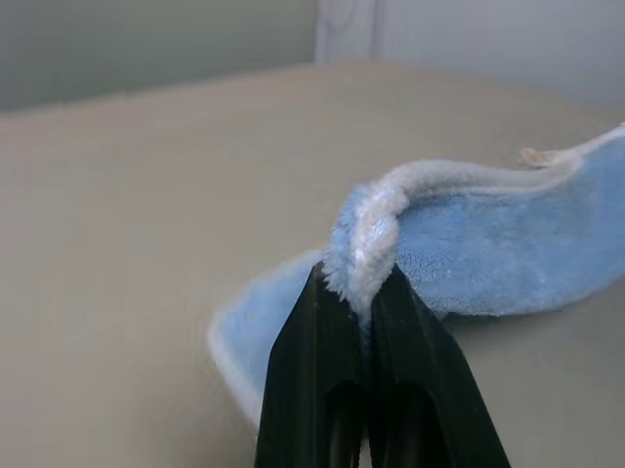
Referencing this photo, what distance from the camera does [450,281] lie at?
0.373ft

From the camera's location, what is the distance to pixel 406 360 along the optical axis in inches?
2.41

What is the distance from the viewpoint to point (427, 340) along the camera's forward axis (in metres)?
0.064

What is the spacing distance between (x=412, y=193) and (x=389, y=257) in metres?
0.021

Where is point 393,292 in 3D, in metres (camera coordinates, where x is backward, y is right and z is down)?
(-0.071, 0.015, 0.010)

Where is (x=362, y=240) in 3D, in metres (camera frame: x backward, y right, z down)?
(-0.073, 0.009, 0.001)

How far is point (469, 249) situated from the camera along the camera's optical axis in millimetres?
119

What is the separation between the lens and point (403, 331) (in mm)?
65

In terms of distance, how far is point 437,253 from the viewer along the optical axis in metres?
0.106

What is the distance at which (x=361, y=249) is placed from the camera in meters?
0.072

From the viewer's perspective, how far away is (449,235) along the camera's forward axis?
0.107 m

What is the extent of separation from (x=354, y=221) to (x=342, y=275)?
0.012 meters

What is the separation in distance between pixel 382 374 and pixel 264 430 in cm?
2.0

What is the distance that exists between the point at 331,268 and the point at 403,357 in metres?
0.021

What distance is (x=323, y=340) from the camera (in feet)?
0.207

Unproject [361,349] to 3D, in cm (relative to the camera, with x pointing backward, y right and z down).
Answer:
(-6.8, 0.9, 2.0)
